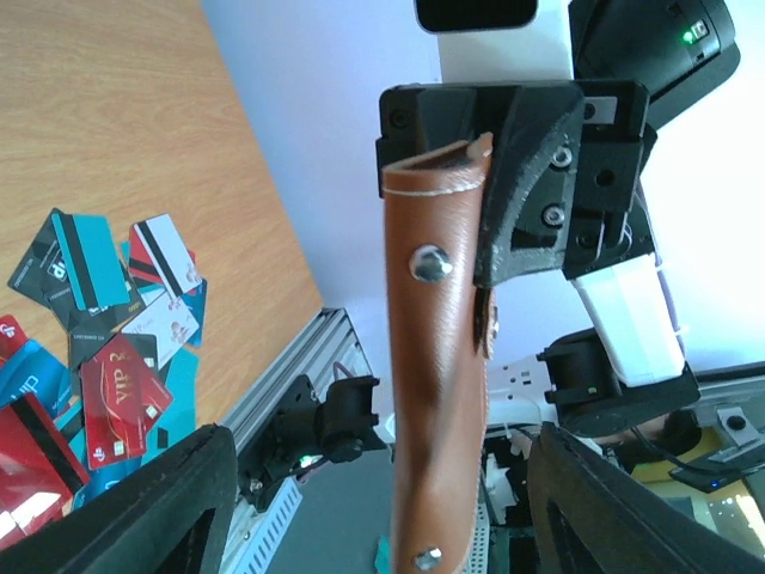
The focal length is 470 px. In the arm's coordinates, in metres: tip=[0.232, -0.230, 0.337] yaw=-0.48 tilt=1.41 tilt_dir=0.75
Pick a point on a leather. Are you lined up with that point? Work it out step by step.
Leather: at (450, 377)
Going straight down, the gripper lands at: (381, 449)
Offset right in the picture: about -0.008 m (as if seen from straight overhead; perspective puts the point's pixel right of the landing spot)
Offset up in the picture: about 0.008 m
Picture right, in the arm's axes = (cos(yaw), sin(yaw)) = (cos(-0.48), sin(-0.48)) = (0.887, -0.462)
Picture up, in the arm's axes = (-sin(yaw), cos(yaw)) = (0.462, 0.887)
Move = offset right * picture right + offset up * picture up = -0.008 * (0.887, -0.462) + 0.008 * (0.462, 0.887) = (-0.003, 0.011) m
Goal = tip + move = (0.232, -0.230) + (-0.003, 0.011) = (0.229, -0.219) m
Distance to move = sqrt((-0.003)^2 + 0.011^2) = 0.011 m
Lined up (within 0.02 m)? 0.011 < 0.02, so yes
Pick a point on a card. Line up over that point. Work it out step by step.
Card: at (91, 260)
Going straight down, the gripper lands at: (381, 449)
Offset right in the picture: about 0.068 m (as if seen from straight overhead; perspective puts the point's pixel left of the landing spot)
Offset up in the picture: about 0.252 m
Picture right, in the arm's axes = (cos(yaw), sin(yaw)) = (cos(-0.48), sin(-0.48)) = (0.887, -0.462)
Picture up, in the arm's axes = (-sin(yaw), cos(yaw)) = (0.462, 0.887)
Move = offset right * picture right + offset up * picture up = 0.068 * (0.887, -0.462) + 0.252 * (0.462, 0.887) = (0.177, 0.192) m
Goal = tip + move = (0.232, -0.230) + (0.177, 0.192) = (0.409, -0.038) m
Distance to move = sqrt(0.177^2 + 0.192^2) = 0.261 m
Lined up before the move (within 0.02 m)? 0.261 >= 0.02, so no
